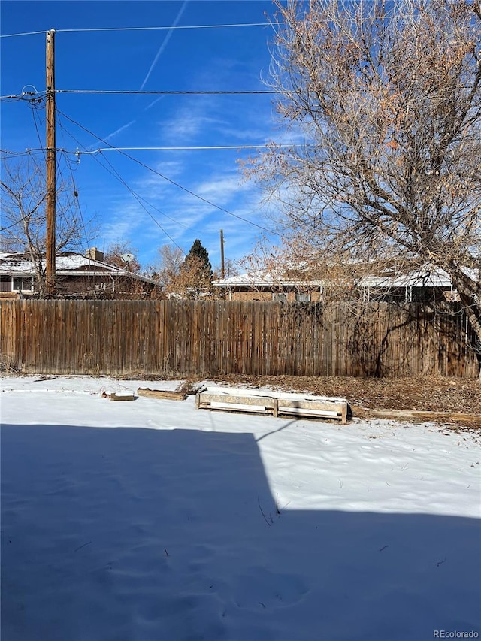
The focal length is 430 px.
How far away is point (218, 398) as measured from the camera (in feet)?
23.2

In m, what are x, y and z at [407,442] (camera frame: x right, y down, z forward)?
(2.25, 1.64, 5.75)

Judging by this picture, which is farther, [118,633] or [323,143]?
[323,143]

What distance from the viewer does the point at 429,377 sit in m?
10.1

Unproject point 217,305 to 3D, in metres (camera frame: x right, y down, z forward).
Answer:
(-0.56, -0.37, 10.51)

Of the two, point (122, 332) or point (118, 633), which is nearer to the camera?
point (118, 633)

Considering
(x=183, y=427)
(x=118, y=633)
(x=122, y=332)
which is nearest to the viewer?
(x=118, y=633)

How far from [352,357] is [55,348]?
7412 millimetres

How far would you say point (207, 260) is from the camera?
41.0m

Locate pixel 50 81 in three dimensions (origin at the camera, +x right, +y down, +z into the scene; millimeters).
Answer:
(-5126, -6455, 11531)

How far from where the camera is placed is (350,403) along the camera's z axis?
25.5ft

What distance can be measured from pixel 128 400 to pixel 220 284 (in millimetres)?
11987

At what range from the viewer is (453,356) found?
33.4ft

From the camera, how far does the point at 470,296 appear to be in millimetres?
8922

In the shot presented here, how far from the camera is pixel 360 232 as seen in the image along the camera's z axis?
8.97 m

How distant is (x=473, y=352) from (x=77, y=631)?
10.2 meters

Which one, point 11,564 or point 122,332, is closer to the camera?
point 11,564

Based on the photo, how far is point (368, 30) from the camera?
27.1 ft

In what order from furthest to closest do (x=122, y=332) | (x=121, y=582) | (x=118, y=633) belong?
(x=122, y=332), (x=121, y=582), (x=118, y=633)

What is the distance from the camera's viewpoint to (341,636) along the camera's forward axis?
2.22 meters

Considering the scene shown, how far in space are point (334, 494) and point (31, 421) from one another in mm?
4560

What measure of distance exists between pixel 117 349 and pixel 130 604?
8668 mm

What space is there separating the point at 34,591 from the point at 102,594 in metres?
0.41
